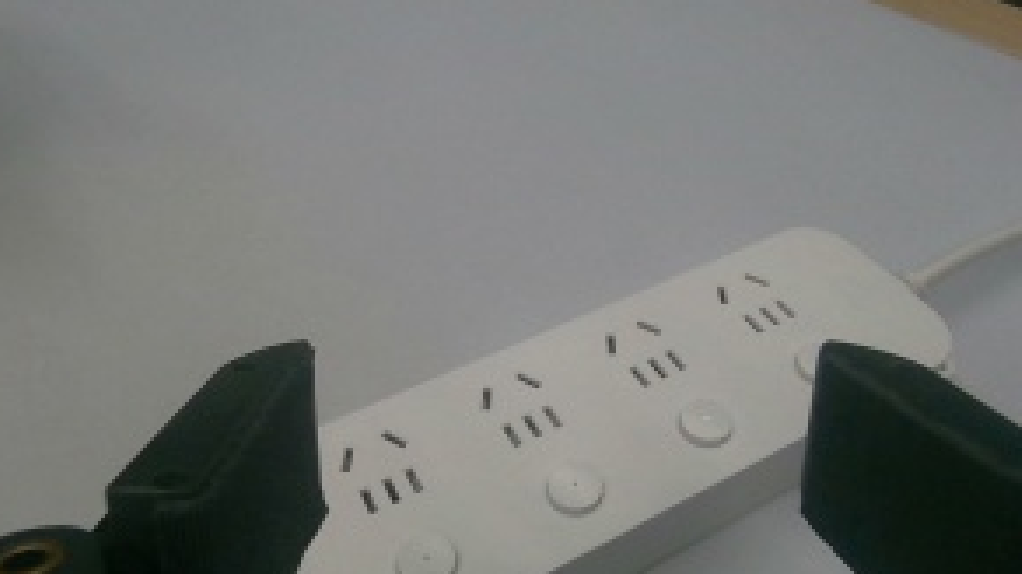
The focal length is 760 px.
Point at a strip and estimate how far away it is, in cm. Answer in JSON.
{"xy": [579, 449], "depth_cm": 20.3}
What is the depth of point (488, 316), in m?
0.278
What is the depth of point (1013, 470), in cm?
7.0
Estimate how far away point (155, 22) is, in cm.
43.1
